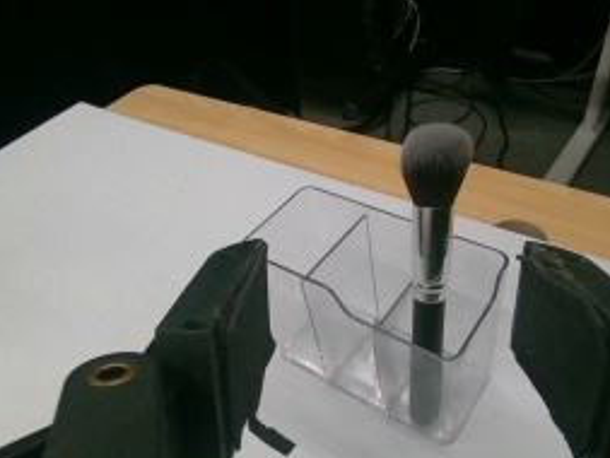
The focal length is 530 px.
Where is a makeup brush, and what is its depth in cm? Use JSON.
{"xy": [440, 143], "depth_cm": 23.4}
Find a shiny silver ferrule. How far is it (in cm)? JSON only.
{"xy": [432, 218], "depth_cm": 24.7}
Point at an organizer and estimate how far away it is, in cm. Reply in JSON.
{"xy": [331, 324], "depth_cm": 27.3}
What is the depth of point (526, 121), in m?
1.771
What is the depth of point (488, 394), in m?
0.315
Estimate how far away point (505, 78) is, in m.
1.757
